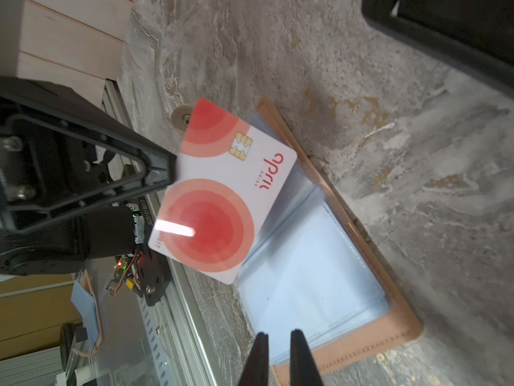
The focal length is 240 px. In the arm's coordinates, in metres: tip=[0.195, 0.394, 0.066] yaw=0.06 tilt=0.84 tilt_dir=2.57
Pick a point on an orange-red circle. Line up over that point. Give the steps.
Orange-red circle: pixel (201, 204)
Going straight down, the gripper lands at: (334, 311)
Offset right in the picture ≈ -0.045 m
Offset up in the picture ≈ 0.053 m
Picture right, in the arm's axes = (cos(yaw), sin(yaw)) = (cos(0.06), sin(0.06)) = (0.998, 0.060)
Picture up, in the arm's axes = (-sin(yaw), cos(yaw)) = (-0.060, 0.998)
Move = offset right × picture right + offset up × picture up = -0.045 × (0.998, 0.060) + 0.053 × (-0.060, 0.998) = (-0.048, 0.050) m
New position = tip + move = (0.195, 0.394) + (-0.048, 0.050) = (0.147, 0.444) m
Length of the move = √((-0.048)² + 0.050²) = 0.069 m
Lined up to begin with (within 0.02 m)? 0.069 ≥ 0.02, so no
